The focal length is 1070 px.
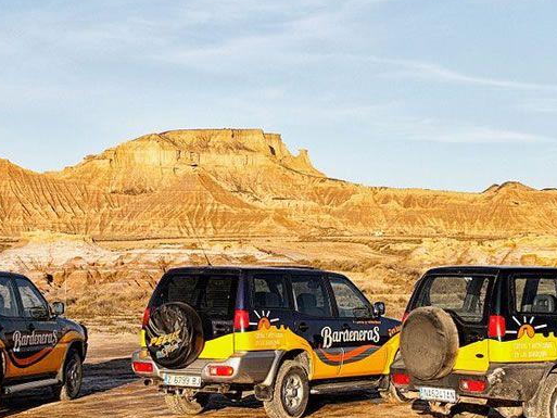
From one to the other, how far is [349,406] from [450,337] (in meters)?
4.09

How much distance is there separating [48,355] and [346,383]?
4.16 meters

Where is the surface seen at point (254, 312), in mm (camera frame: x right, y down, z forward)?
(-284, 1230, 12791)

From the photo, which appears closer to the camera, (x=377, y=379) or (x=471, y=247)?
(x=377, y=379)

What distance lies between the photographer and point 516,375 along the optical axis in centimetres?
1072

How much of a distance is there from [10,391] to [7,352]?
1.78 ft

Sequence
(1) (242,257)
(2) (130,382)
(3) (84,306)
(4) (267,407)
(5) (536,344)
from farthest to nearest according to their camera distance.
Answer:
(1) (242,257) → (3) (84,306) → (2) (130,382) → (4) (267,407) → (5) (536,344)

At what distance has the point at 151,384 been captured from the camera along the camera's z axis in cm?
1337

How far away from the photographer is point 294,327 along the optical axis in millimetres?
13248

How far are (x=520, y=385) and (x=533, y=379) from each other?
180 mm

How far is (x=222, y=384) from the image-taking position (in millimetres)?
12662

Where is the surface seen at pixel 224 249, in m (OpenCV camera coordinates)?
(-3.88, 2.88, 77.05)

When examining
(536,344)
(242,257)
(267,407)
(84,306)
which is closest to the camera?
(536,344)

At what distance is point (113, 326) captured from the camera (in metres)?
30.6

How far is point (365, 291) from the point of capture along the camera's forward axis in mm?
44914

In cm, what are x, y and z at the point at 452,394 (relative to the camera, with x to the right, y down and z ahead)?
(179, 191, 1096)

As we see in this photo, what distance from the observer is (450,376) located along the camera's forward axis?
1101cm

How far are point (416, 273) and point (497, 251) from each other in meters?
10.9

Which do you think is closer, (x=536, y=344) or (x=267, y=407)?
(x=536, y=344)

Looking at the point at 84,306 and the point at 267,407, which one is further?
the point at 84,306

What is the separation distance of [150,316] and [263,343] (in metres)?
1.44

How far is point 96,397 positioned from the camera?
1582 cm

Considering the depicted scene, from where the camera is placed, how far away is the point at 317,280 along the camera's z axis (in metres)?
14.0
